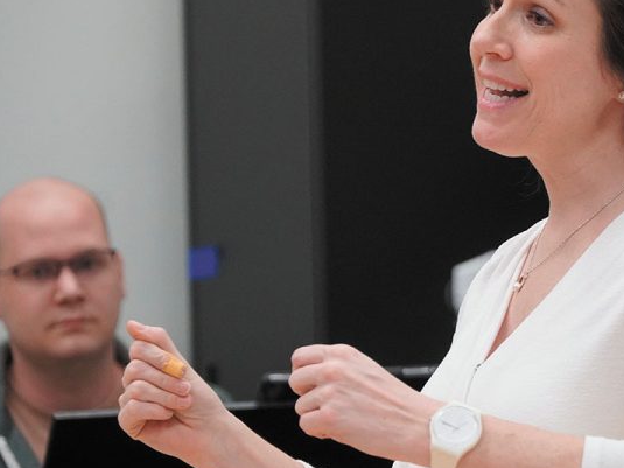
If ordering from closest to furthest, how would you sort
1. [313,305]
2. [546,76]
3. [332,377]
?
[332,377] → [546,76] → [313,305]

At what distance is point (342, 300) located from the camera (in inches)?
275

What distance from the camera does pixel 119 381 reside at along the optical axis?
16.9 ft

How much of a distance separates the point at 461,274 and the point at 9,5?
2.26 meters

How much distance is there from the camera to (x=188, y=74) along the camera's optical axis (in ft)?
23.7

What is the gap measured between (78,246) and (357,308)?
192 cm

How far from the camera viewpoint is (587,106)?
8.90 ft

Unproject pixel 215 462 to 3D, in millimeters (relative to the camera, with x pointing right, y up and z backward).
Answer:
(-94, -222, -2673)

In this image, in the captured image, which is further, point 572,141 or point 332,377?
point 572,141

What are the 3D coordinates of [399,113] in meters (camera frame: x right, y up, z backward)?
(0.22, 0.31, -7.02)

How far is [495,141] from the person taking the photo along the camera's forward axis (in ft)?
9.06

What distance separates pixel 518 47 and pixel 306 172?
4.27 metres

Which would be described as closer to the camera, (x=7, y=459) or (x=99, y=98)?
(x=7, y=459)

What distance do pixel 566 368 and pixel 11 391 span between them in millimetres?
2544

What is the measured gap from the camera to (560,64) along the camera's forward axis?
2.68 metres

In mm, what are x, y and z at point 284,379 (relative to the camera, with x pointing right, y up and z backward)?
(-35, -185, -3496)

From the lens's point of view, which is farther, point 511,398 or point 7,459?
point 7,459

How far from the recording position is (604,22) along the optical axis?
267cm

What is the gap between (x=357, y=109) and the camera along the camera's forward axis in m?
6.98

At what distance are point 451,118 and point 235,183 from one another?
1.93 ft

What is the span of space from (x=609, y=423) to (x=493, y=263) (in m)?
0.66

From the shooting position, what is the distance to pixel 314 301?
6.98m

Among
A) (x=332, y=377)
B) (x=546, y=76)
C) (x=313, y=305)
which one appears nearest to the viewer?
(x=332, y=377)
